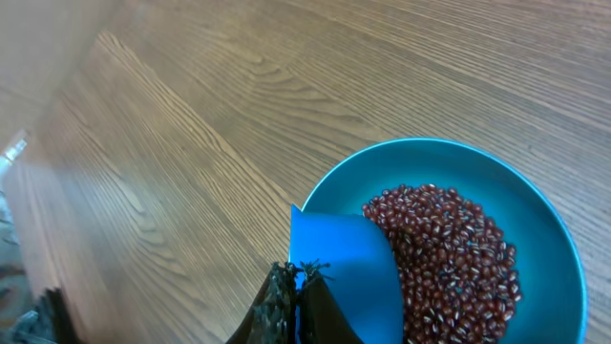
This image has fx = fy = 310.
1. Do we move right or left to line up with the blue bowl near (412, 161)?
Right for the blue bowl near (412, 161).
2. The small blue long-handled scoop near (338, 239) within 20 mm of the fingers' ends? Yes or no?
No
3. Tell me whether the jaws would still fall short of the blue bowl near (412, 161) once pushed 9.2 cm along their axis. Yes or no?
Yes
